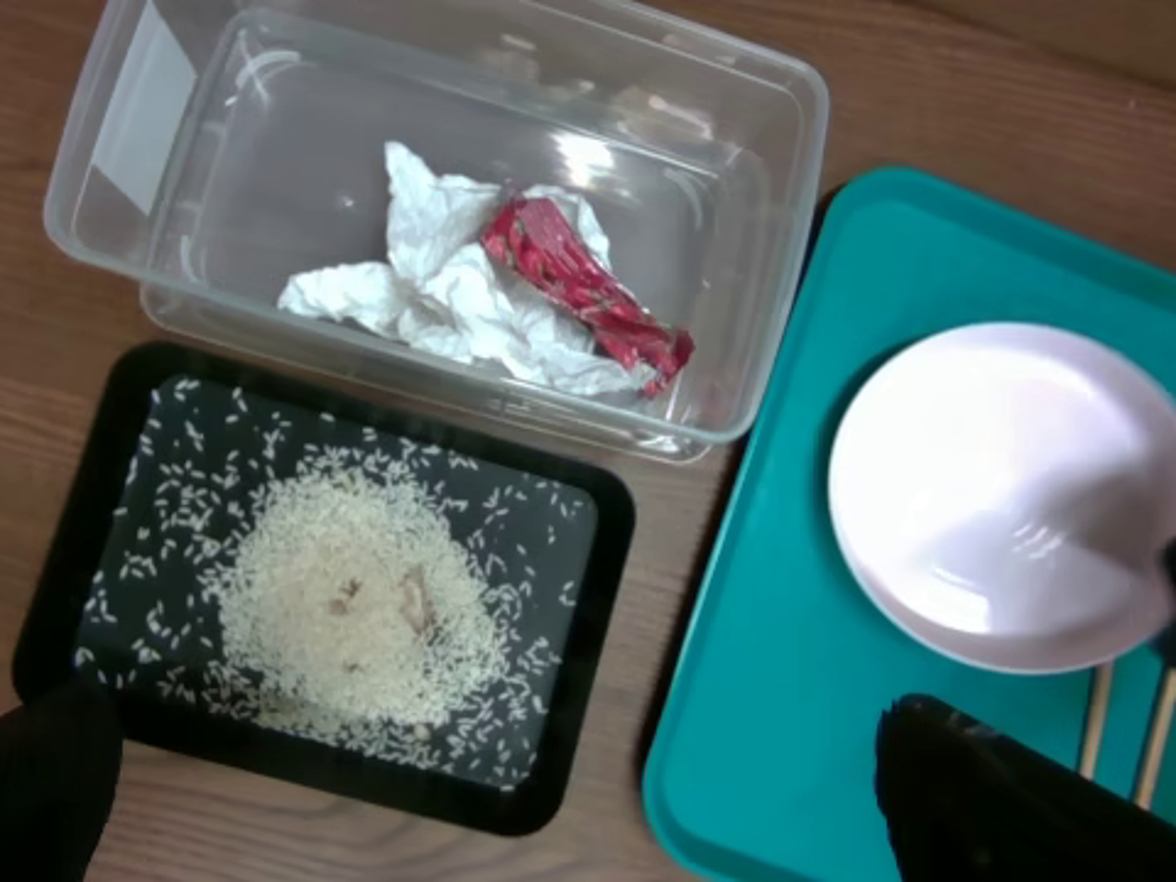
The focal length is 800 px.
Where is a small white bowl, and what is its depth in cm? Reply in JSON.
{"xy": [1020, 474], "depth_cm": 46.2}
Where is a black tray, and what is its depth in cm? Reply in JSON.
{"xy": [165, 723], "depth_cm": 40.7}
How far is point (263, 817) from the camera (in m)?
0.411
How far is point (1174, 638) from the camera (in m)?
0.336
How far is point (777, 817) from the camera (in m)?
0.435
